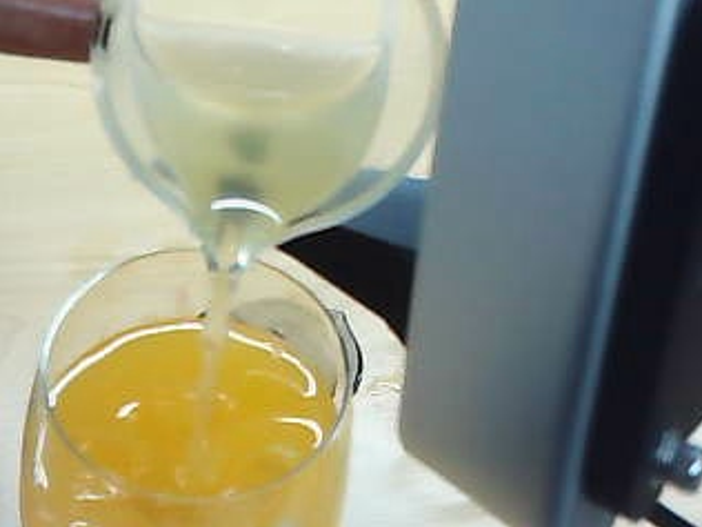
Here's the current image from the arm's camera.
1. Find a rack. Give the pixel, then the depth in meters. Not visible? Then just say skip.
skip
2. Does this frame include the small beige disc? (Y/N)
N.
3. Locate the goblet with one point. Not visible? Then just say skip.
(189,479)
